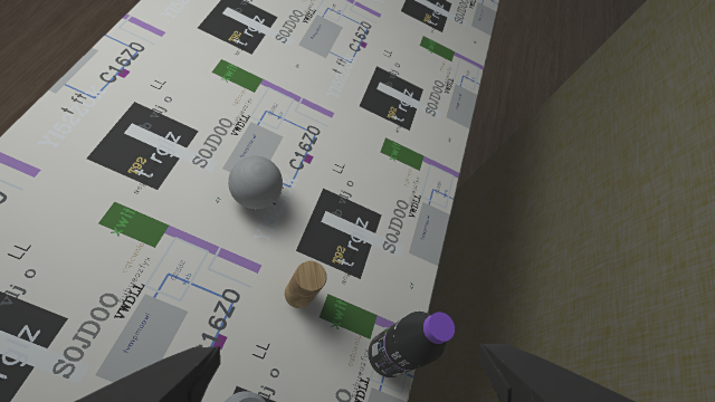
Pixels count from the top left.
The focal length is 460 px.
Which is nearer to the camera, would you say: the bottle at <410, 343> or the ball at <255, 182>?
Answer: the bottle
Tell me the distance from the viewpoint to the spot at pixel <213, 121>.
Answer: 0.690 meters
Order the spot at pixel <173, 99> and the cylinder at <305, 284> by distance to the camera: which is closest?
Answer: the cylinder at <305, 284>
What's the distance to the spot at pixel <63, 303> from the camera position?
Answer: 0.515 meters
